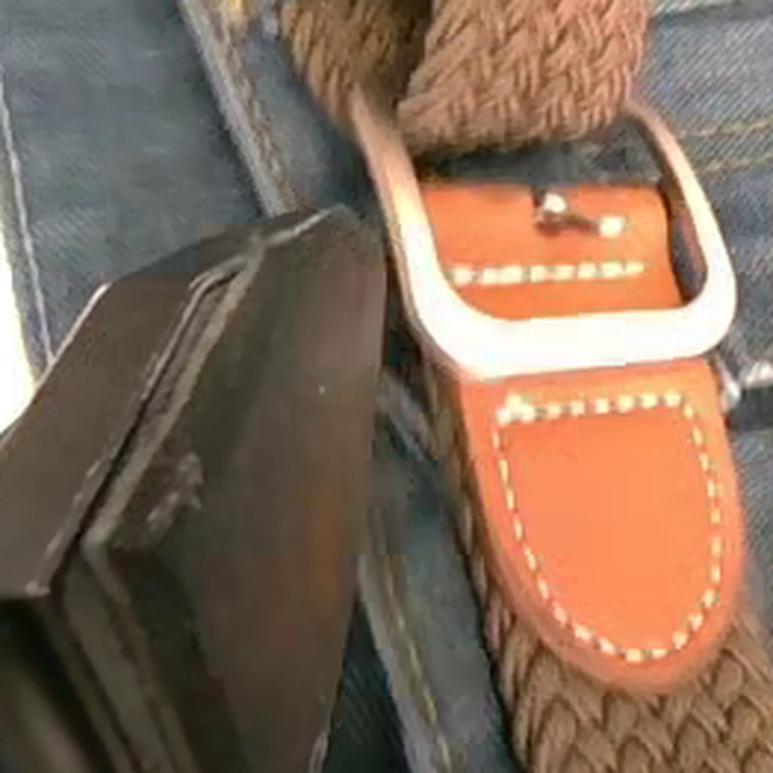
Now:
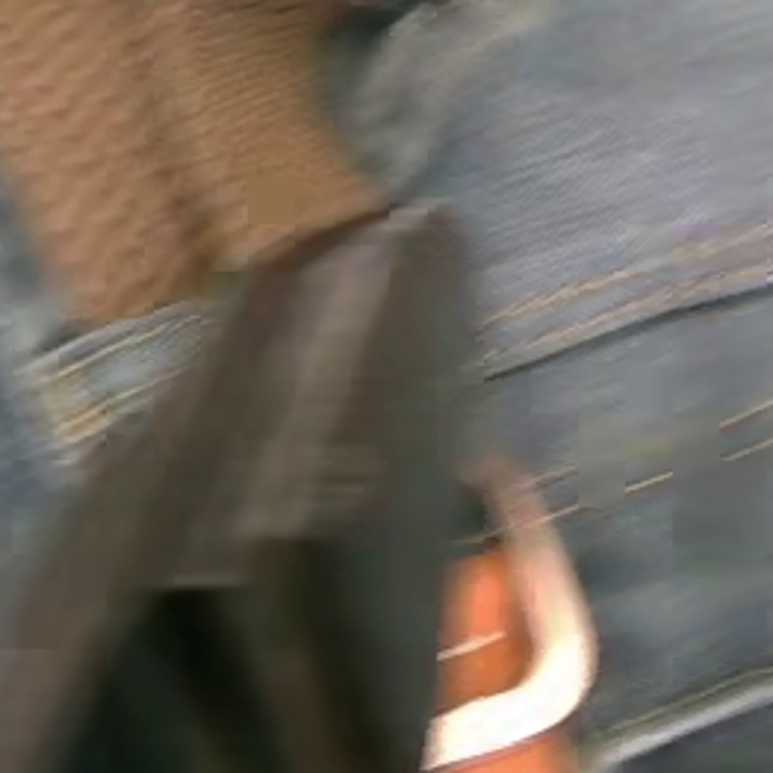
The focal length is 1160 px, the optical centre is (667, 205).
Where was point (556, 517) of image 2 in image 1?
[700, 172]
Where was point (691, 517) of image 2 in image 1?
out of view
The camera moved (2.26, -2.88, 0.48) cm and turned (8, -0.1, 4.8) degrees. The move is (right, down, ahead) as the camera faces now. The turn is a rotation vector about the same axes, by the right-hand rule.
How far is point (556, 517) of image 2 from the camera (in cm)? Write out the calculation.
Match in image 1: (700, 172)
Lens distortion: small
Without the rotation = (700, 172) rotated by (-8, 0.1, -4.8) degrees = (706, 332)
Disparity in y = 332 - 517 = -185 px
Pixels from centre = 332 - 205 = 127 px
Depth = (focal length * move down - pixels from centre * move ahead) / disparity = (1160 * (-2.88) - 127 * 0.48) / (-185) = (-3340.8 - 60.96) / (-185) = -3401.76 / (-185) = 18.4 cm
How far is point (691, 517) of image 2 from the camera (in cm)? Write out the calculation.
Match in image 1: out of view, so can't triangulate
Depth by eye ~ 17.9 cm
